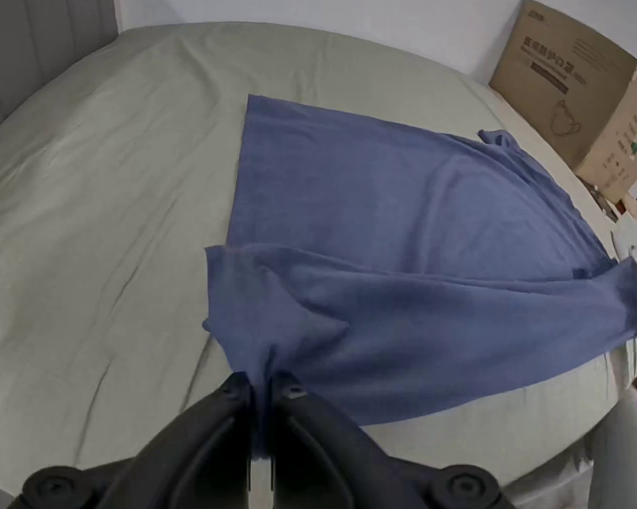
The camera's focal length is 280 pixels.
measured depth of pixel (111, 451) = 10.9 cm
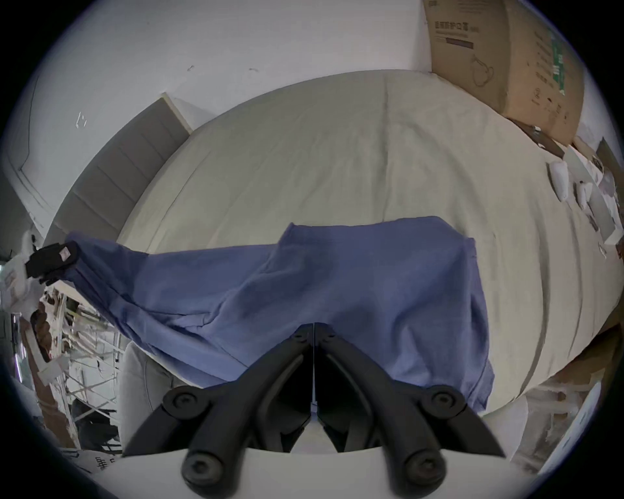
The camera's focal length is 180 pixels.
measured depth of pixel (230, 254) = 22.3 cm
